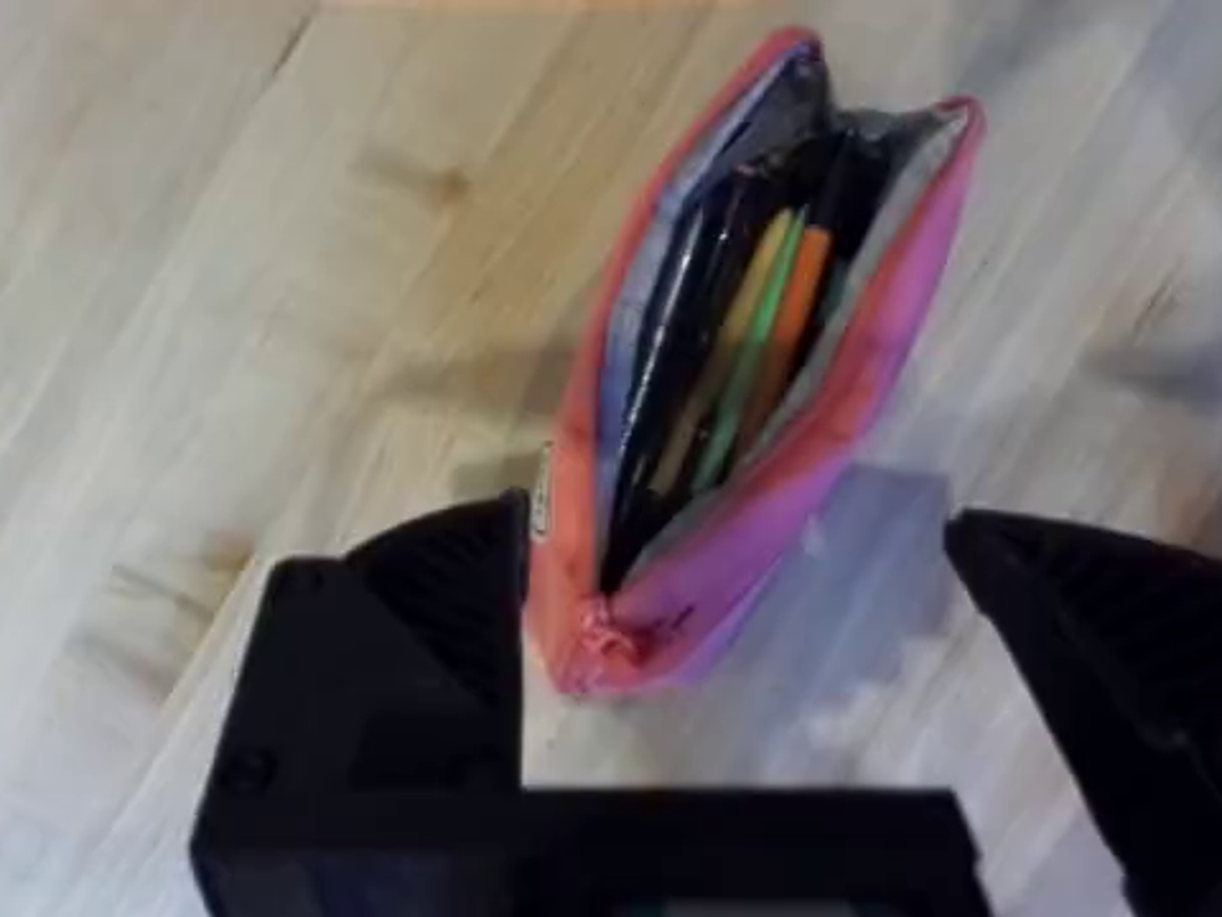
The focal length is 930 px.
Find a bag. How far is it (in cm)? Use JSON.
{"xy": [632, 635], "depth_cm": 27.1}
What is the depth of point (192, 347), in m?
0.368
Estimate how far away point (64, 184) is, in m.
0.371
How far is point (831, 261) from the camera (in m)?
0.316
